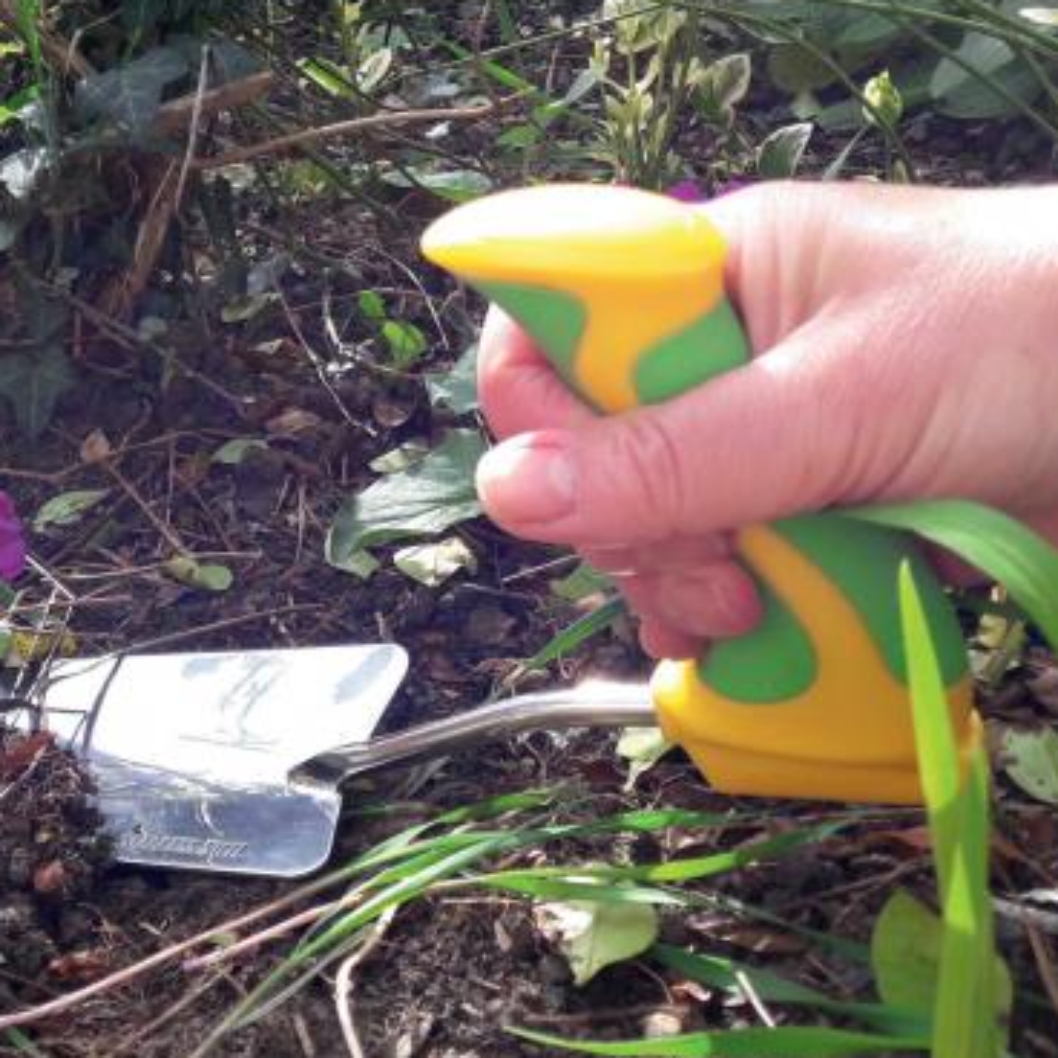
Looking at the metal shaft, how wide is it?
0.008 meters

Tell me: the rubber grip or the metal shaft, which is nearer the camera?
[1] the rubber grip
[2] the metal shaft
[1] the rubber grip

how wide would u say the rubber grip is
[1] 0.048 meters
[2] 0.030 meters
[1] 0.048 meters

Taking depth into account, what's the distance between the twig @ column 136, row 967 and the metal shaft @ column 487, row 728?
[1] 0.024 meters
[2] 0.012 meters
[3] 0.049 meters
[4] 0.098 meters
[4] 0.098 meters

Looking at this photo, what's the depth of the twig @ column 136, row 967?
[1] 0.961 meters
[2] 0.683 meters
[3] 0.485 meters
[2] 0.683 meters

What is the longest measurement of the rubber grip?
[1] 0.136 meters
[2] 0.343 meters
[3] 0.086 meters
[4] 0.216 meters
[1] 0.136 meters

